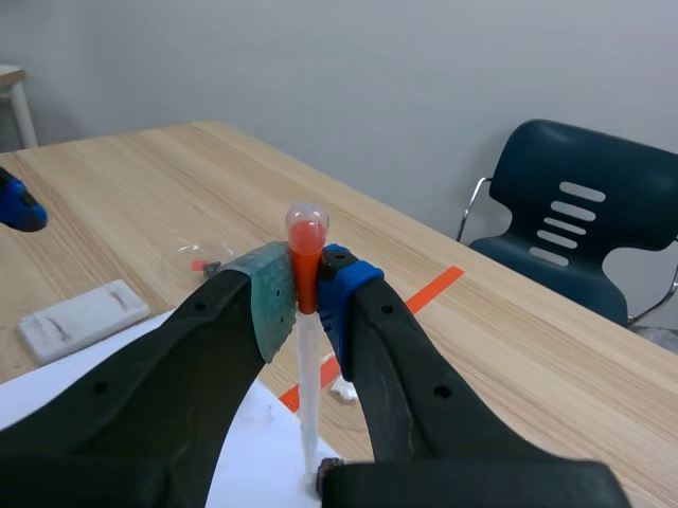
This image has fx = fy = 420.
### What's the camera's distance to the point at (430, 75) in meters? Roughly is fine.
1.04 m

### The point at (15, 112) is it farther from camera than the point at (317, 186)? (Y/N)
Y

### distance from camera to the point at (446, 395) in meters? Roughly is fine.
0.07 m

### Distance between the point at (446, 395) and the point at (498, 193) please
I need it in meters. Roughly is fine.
1.08 m

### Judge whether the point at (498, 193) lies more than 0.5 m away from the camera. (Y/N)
Y

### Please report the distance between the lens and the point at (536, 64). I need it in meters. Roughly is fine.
0.96 m

